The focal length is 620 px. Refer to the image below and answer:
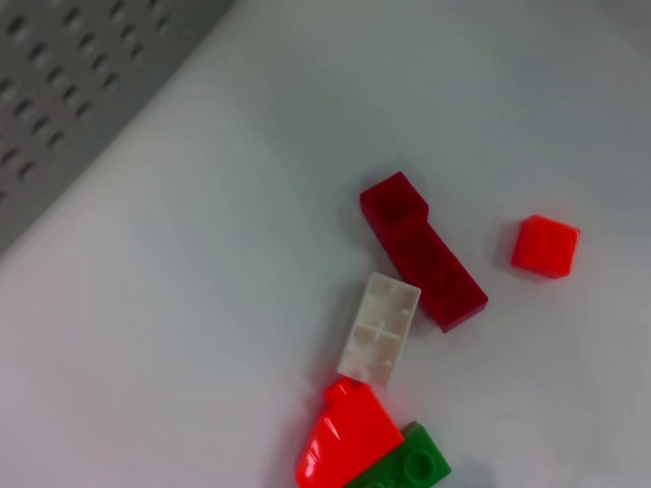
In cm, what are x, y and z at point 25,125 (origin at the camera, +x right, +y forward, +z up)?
(-6.7, 14.3, 2.8)

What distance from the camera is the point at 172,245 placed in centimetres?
19.2

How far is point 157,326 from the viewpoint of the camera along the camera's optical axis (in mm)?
188

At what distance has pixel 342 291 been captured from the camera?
0.194 m

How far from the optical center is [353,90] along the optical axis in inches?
8.05

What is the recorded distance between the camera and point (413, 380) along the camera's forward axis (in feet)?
0.630

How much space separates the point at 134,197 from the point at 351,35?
8.9 cm

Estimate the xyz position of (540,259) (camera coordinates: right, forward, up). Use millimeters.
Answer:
(69, 193, -4)

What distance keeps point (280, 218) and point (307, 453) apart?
7.1 cm

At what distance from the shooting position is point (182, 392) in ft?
0.609

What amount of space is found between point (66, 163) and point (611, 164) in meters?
0.170

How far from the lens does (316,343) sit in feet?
0.627

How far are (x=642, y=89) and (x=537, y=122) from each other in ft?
0.128

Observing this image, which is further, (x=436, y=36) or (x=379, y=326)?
(x=436, y=36)

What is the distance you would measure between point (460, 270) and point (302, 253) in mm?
49

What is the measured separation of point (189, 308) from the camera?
0.189m

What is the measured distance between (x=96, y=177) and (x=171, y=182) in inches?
0.89

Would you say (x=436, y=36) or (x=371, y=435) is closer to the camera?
(x=371, y=435)

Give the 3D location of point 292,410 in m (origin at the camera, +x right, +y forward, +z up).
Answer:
(-0.008, 0.188, -0.049)

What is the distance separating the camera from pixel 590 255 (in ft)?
0.663
